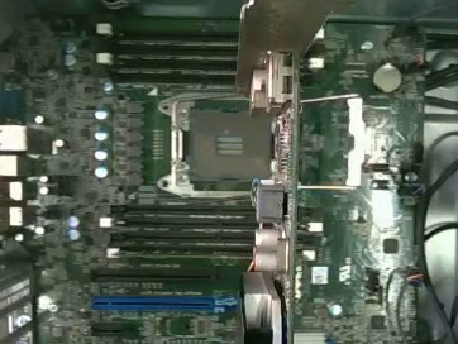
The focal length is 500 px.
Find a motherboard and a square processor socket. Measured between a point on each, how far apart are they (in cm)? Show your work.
Motherboard: pixel (133, 211), depth ≈ 36.3 cm
Square processor socket: pixel (229, 142), depth ≈ 36.2 cm
Gap across the image ≈ 8.6 cm
Depth gap = 36.3 - 36.2 = 0.1 cm
Distance = sqrt(gap across the image^2 + depth gap^2) = sqrt(8.6^2 + 0.1^2) = 8.6 cm
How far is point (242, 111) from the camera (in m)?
0.360
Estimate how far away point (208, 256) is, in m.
0.367
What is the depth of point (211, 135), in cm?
36.2
